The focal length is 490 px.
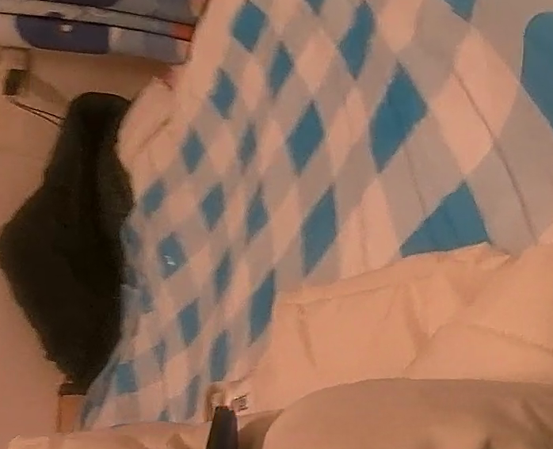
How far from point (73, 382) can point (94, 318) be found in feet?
0.500

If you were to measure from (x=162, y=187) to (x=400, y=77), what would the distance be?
1.830 ft

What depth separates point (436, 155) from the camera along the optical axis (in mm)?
239

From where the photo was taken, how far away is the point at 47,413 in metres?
0.937

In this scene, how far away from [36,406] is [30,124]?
2.720 ft

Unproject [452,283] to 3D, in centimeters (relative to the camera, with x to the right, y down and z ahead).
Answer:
(7.2, 2.3, 18.9)

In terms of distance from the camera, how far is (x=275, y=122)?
51.3cm

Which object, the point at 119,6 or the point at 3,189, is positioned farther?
the point at 3,189

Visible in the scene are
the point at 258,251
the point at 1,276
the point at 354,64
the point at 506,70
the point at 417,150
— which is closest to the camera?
the point at 506,70

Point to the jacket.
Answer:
[471, 322]

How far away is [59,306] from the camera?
955 mm

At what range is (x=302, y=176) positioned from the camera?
16.97 inches

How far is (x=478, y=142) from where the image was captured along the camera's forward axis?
205 millimetres

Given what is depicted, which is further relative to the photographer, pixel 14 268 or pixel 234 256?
pixel 14 268

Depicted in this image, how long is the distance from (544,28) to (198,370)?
0.536 metres

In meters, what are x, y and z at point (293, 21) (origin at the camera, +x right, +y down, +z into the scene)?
(0.017, -0.216, 0.487)

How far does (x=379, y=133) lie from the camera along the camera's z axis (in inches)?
12.05

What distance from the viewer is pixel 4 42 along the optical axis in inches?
33.97

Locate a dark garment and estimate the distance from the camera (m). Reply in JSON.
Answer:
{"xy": [74, 243], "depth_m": 0.944}
